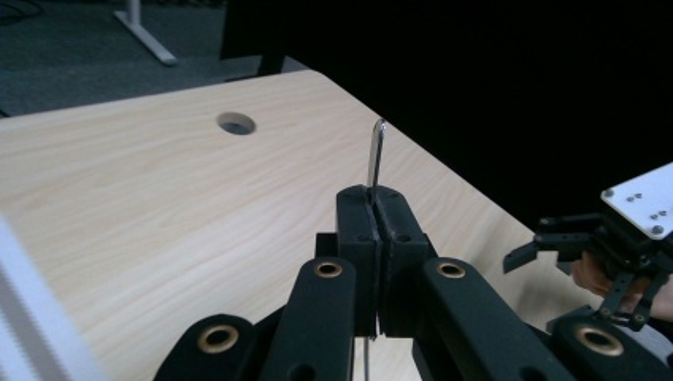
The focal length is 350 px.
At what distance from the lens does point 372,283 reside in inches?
3.22

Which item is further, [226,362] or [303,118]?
[303,118]

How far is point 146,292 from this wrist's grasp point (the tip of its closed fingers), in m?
0.220

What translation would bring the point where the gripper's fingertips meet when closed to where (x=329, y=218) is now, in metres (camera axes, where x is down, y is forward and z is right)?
(0.023, 0.269, -0.018)

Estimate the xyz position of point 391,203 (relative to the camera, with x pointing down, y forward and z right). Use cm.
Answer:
(0.4, 9.6, 1.5)

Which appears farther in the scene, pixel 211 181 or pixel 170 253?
pixel 211 181

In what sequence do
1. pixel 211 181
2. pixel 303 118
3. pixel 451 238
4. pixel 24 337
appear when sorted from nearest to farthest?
pixel 24 337 → pixel 211 181 → pixel 451 238 → pixel 303 118

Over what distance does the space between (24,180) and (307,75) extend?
0.434 metres

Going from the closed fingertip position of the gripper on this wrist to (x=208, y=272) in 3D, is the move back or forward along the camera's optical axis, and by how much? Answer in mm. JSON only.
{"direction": "forward", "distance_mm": 173}

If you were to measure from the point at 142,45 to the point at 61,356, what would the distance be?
191.2 centimetres

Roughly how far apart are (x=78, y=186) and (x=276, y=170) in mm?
190

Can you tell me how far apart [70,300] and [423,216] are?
0.363m

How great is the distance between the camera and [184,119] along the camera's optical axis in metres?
0.411

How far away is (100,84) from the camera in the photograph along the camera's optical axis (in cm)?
141.2

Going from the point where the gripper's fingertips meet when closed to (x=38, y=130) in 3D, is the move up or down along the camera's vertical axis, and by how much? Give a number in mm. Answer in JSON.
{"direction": "up", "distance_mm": 65}

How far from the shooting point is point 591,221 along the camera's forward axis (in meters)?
0.340

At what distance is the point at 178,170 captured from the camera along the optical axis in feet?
1.155

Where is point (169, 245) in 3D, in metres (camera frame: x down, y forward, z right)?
(0.046, 0.291, -0.142)

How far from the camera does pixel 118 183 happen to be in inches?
12.44

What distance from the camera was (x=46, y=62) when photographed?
1.390 metres

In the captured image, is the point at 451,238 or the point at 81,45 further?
the point at 81,45

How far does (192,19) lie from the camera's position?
7.006ft

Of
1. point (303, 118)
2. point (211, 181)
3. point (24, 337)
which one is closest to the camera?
point (24, 337)

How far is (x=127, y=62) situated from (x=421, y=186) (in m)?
1.645

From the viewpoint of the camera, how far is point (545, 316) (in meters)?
0.392

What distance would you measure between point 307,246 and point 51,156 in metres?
0.248

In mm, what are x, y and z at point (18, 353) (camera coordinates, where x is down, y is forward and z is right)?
(98, 207, -192)
